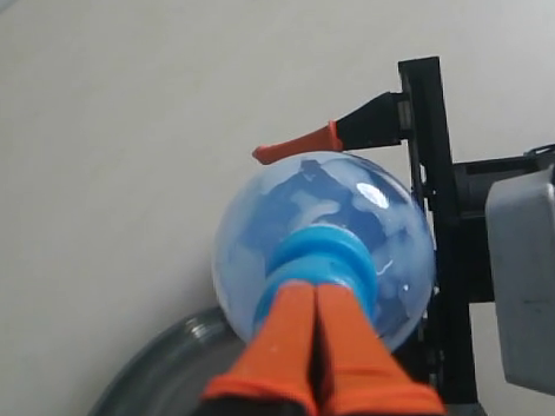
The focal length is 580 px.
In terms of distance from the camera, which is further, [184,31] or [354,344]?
[184,31]

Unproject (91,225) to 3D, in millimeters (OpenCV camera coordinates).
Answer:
(-131, 12, 422)

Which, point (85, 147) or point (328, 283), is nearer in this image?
point (328, 283)

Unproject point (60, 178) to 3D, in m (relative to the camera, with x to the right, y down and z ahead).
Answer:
(-0.157, -0.022, 0.435)

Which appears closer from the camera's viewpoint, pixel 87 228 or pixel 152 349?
pixel 152 349

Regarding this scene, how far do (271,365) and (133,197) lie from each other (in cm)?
35.6

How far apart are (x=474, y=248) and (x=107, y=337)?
0.861ft

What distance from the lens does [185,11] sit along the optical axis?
0.47 meters

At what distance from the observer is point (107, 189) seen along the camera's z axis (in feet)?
1.41

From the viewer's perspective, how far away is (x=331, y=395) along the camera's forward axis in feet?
0.28

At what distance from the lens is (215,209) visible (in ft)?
1.37

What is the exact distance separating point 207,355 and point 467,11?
1.070 feet

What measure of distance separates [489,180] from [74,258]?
29.2 centimetres

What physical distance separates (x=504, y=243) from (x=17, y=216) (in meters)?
0.35

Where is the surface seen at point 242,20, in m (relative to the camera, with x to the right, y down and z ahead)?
(-0.028, -0.151, 0.463)

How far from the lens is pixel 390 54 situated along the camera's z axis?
44.4 centimetres

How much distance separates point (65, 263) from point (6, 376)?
78 mm

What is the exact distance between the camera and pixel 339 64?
0.45 metres

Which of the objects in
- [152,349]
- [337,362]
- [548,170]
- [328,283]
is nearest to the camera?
[337,362]

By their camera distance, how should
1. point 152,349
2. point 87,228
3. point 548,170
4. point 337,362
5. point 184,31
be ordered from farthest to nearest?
point 184,31, point 87,228, point 152,349, point 548,170, point 337,362

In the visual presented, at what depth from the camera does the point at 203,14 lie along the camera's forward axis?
0.47 m

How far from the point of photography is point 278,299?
4.26 inches

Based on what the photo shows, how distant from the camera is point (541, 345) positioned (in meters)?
0.20
